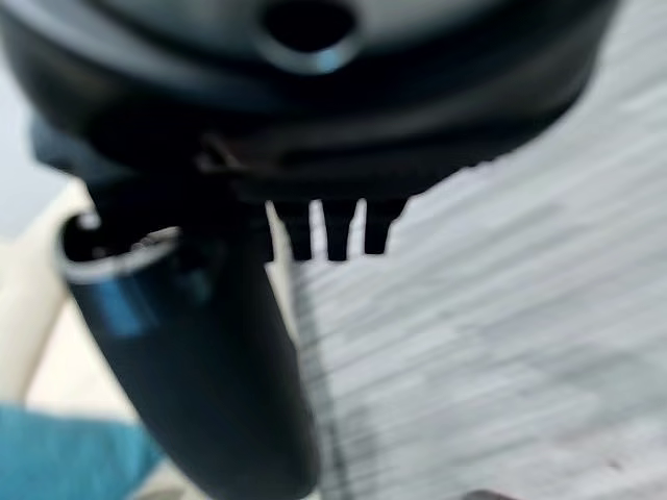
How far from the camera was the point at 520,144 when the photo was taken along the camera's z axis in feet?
0.181

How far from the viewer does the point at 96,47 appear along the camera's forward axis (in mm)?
41

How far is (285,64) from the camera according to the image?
42 millimetres

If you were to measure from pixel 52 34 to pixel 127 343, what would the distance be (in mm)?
58

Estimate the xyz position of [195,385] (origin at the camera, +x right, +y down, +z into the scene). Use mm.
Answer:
(-34, 31, 79)

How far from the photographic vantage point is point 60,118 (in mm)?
51

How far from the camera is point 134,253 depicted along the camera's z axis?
66 mm

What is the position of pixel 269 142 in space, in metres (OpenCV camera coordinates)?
(-0.011, -0.021, 0.054)

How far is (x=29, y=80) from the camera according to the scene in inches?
1.86

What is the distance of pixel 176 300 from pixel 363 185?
0.048m

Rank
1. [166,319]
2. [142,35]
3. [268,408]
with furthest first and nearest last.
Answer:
[268,408], [166,319], [142,35]

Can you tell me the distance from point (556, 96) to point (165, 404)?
0.340 ft

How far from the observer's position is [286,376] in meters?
0.096

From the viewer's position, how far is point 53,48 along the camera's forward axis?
0.042 meters

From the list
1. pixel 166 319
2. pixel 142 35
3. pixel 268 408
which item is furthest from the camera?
pixel 268 408

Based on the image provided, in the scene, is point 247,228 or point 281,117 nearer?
point 281,117

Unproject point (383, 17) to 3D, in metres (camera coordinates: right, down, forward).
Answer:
(0.006, -0.031, 0.040)

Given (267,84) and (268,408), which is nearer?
(267,84)

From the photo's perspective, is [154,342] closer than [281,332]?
Yes

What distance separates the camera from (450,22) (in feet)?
0.130

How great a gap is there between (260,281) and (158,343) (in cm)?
2.7

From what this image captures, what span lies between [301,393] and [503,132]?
0.095 m

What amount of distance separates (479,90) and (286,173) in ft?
0.120
